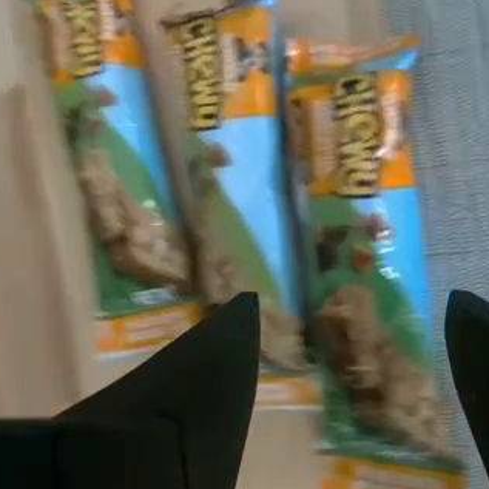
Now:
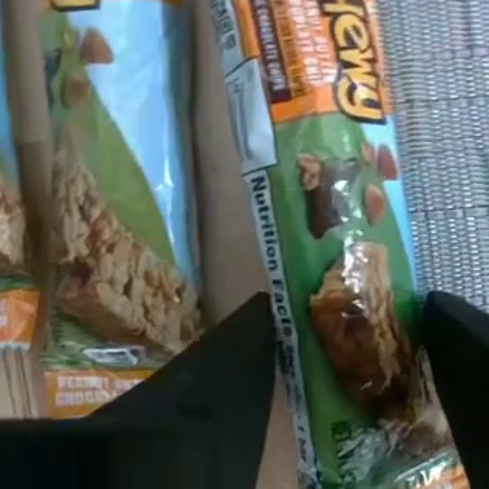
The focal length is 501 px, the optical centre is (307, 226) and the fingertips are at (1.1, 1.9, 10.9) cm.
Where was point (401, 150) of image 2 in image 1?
[438, 205]
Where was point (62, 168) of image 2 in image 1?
[204, 239]
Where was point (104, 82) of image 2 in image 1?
[226, 179]
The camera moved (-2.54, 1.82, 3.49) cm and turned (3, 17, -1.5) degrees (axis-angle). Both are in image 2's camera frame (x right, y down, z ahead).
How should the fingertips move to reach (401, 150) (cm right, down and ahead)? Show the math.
In image 1: (438, 205)
Lens distortion: small
Corrected for the turn = (438, 205) rotated by (-3, -17, 1.5) degrees = (287, 233)
Parallax in x = 287 - 401 = -114 px
Pixels from centre = 287 - 307 = -20 px
Depth = (focal length * move right - pixels from centre * move ahead) / parallax = (501 * (-2.54) - (-20) * 3.49) / (-114) = (-1272.54 - (-69.8)) / (-114) = -1202.74 / (-114) = 10.6 cm
Right of the camera = (x - centre x) * depth / focal length = (401 - 307) * 10.6 / 501 = 2.0 cm
Down from the camera = (y - centre y) * depth / focal length = (150 - 226) * 10.6 / 501 = -1.6 cm
From the fingertips = (right, down, depth) - fingertips = (2.0, -1.6, 10.6) - (1.1, 1.9, 10.9) = (0.9, -3.5, -0.3) cm
Between the fingers? no
